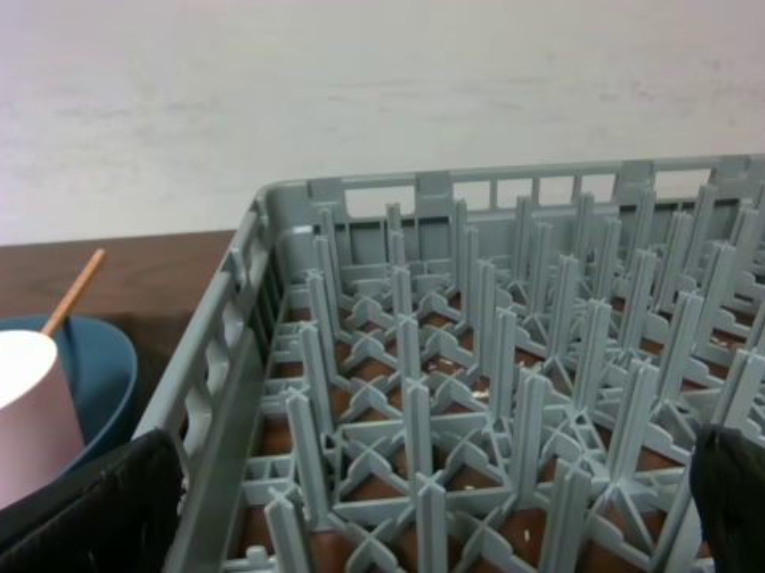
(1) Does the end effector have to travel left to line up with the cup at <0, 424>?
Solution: Yes.
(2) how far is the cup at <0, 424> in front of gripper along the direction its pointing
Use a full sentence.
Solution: Projected onto the approach axis, the distance from the fingertips to the cup at <0, 424> comes to 10.6 cm.
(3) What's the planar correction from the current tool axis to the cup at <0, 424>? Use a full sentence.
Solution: The alignment correction needed for the cup at <0, 424> in the end effector's frame is 18.8 cm left and 7.8 cm down.
